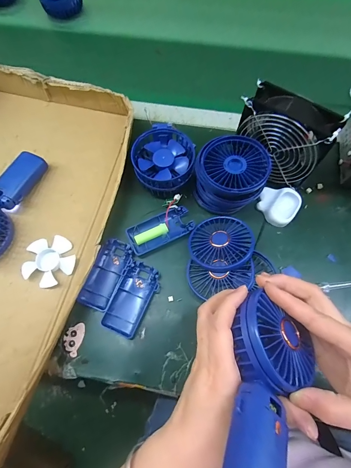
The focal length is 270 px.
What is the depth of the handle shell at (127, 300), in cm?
35.6
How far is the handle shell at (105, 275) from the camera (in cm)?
36.6
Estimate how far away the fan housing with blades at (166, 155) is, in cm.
40.8
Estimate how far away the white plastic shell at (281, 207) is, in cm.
40.6
